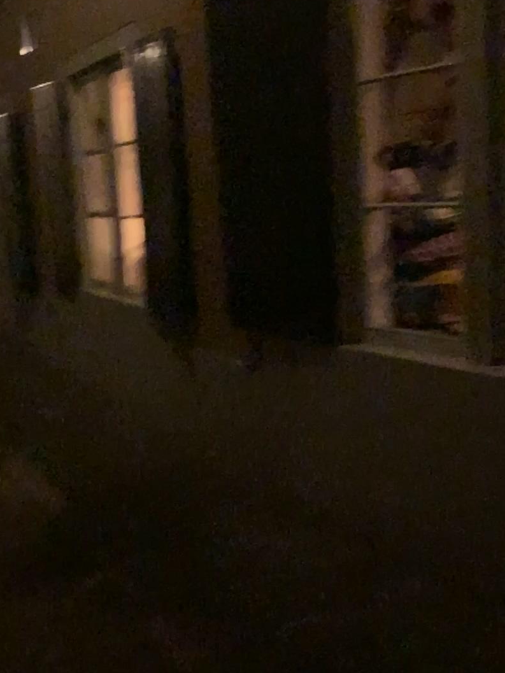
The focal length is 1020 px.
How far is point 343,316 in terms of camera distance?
13.3ft

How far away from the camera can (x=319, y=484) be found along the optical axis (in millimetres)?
4162

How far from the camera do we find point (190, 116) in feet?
15.5

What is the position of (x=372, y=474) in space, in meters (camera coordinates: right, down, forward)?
(0.45, 0.52, 3.89)

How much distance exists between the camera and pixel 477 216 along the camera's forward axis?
3.35m

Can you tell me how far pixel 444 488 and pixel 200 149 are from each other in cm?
198

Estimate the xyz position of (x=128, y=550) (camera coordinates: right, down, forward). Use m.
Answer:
(-0.51, 0.88, 4.20)

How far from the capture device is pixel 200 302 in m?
4.90

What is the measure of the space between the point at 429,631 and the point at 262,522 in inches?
47.5

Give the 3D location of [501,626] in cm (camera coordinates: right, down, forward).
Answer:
(77, 90, 325)

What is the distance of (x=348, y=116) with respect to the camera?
387 cm

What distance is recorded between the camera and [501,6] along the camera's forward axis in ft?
10.6

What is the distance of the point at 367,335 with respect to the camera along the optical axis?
399cm

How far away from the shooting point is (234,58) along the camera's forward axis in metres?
4.21
